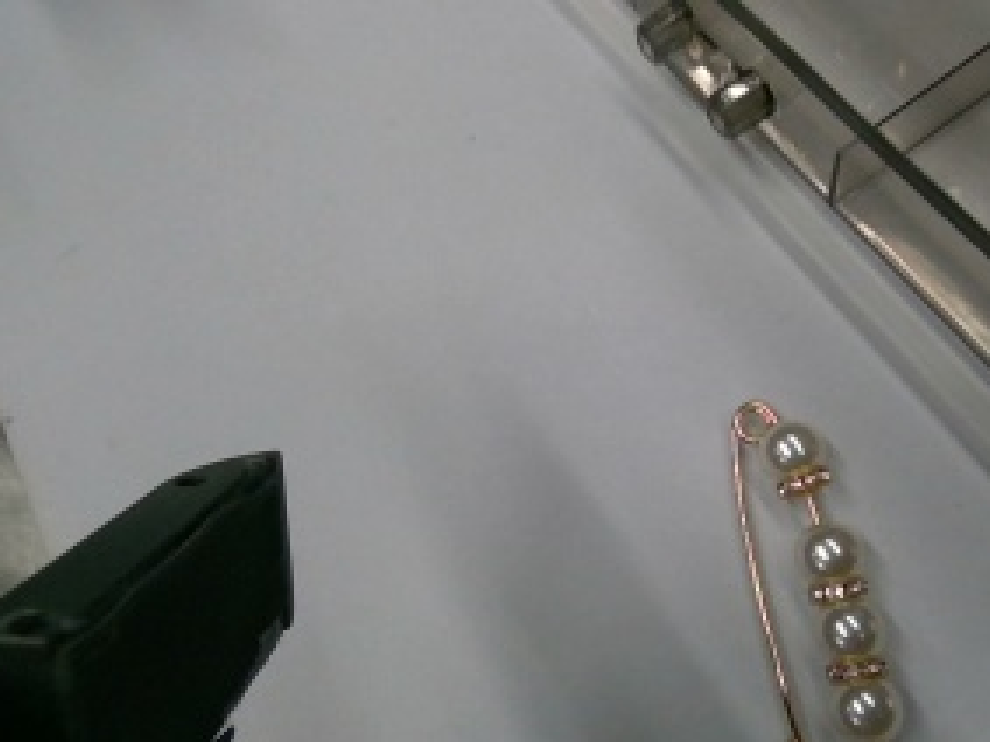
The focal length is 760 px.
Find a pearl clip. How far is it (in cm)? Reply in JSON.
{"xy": [869, 712], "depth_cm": 12.2}
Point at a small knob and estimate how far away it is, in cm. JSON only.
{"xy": [739, 103], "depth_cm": 14.9}
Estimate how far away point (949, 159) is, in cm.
15.6
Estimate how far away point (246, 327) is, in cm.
17.7
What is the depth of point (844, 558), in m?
0.130
